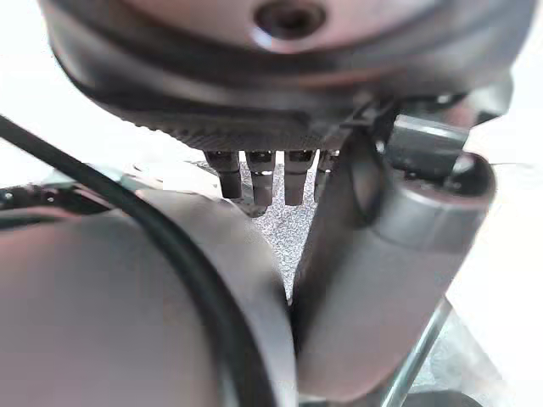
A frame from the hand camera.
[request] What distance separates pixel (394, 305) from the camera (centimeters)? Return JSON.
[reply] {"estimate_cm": 6.6}
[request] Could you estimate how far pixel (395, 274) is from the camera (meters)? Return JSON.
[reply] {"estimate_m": 0.061}
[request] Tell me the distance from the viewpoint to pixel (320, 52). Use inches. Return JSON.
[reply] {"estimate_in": 2.0}
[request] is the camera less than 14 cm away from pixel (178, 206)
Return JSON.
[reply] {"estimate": true}
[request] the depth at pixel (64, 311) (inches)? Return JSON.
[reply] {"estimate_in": 1.9}
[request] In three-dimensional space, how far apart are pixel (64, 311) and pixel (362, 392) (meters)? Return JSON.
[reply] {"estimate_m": 0.094}
